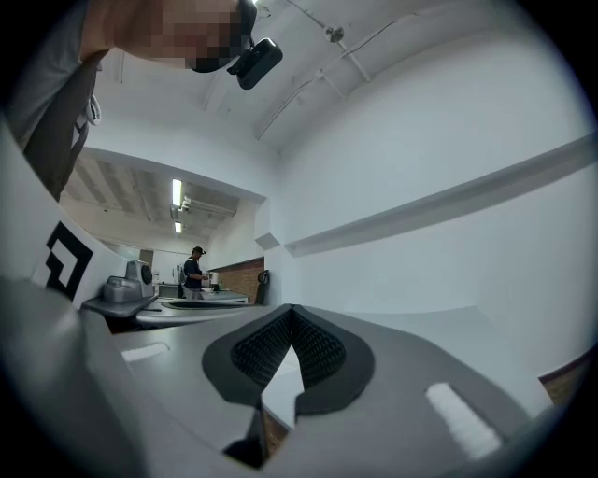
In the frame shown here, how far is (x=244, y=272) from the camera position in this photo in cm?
317.6

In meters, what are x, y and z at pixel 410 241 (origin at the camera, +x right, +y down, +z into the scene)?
(0.841, 0.035, 0.882)

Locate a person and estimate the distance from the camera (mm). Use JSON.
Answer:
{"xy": [194, 267], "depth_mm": 2686}

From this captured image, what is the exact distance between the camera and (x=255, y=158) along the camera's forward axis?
1.975 metres

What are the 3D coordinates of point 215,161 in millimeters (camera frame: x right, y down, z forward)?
(-1043, -967, 1530)

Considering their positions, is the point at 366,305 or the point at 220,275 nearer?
the point at 366,305

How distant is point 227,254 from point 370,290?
3836 mm

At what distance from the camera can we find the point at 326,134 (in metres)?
1.498

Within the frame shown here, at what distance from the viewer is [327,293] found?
4.496 ft

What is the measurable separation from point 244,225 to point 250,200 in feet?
4.406

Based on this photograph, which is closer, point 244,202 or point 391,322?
point 391,322

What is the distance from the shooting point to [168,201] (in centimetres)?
382.4

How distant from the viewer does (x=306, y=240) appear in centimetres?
160.0

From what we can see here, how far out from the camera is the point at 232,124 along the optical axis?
180.7 cm

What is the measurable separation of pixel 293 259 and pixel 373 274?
3.320ft

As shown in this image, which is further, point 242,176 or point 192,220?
point 192,220

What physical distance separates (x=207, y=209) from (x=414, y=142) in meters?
4.586

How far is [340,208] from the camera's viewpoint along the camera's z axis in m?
1.227
